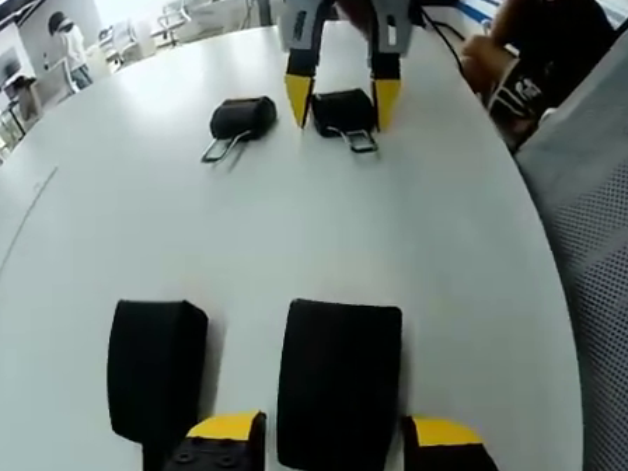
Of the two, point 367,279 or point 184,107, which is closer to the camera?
point 367,279

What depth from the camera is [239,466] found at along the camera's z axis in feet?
0.20

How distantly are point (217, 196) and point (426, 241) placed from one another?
14.5 cm

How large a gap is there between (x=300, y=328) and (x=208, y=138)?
20.9 cm

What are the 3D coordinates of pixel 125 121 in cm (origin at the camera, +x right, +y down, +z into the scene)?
(-24.7, -15.8, 31.6)

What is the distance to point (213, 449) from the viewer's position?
0.228ft

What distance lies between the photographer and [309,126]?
247 mm

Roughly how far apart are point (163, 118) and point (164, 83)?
0.436 feet

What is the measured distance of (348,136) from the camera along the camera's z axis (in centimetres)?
23.2

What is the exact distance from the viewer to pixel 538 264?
0.15 m

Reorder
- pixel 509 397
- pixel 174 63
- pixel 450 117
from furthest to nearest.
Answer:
1. pixel 174 63
2. pixel 450 117
3. pixel 509 397

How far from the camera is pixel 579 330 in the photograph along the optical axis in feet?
0.43

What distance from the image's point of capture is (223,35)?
50.4 centimetres

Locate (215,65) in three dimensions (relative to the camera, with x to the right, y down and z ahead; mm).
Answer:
(-149, -260, 380)

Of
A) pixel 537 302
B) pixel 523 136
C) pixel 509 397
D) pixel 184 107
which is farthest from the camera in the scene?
pixel 523 136

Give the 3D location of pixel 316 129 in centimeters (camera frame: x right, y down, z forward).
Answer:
(0.1, -9.1, 24.4)

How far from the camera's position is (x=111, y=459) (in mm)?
105

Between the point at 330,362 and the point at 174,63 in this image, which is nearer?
the point at 330,362

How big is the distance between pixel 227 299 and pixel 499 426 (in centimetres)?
16.3

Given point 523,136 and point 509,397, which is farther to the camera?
point 523,136

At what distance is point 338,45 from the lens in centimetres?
38.1

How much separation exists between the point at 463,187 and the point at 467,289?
3.27 inches

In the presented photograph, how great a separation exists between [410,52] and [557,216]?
0.32m
